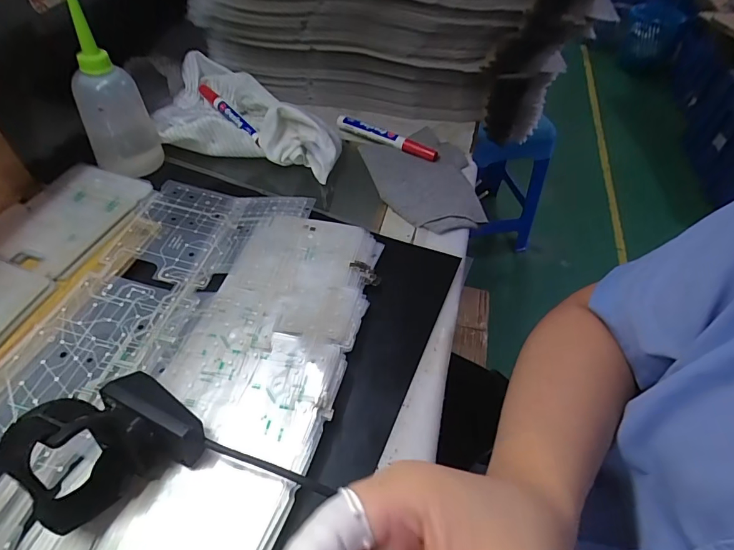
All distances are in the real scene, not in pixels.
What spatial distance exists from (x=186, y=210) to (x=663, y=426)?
435mm

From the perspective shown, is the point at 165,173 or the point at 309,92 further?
the point at 309,92

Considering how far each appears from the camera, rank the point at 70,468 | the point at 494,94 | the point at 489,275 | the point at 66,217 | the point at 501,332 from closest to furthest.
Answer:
the point at 70,468
the point at 66,217
the point at 494,94
the point at 501,332
the point at 489,275

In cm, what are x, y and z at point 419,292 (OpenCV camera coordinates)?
(4.8, 1.6, 39.2)

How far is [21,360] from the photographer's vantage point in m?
0.316

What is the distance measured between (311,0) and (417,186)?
0.270 meters

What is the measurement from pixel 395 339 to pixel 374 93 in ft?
1.300

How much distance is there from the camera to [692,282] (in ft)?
0.935

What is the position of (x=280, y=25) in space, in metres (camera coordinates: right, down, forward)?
(-0.112, -0.323, 0.551)

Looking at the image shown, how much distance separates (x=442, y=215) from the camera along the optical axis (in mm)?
456

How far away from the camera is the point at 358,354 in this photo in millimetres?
348

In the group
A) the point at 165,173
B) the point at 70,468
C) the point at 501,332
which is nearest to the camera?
the point at 70,468

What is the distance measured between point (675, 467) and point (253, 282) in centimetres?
32.7

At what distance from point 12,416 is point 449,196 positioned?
43.2cm

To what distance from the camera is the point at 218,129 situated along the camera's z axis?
0.486 meters

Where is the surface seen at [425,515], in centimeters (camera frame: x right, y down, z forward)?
(2.3, 9.4, 16.7)

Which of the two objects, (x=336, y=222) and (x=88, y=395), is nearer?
(x=88, y=395)

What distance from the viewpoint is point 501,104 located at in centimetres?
57.2

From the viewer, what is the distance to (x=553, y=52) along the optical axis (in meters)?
0.533

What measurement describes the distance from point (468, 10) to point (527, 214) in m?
1.276

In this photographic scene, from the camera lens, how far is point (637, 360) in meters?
0.321

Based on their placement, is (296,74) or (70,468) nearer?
(70,468)

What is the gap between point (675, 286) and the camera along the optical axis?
29.6cm
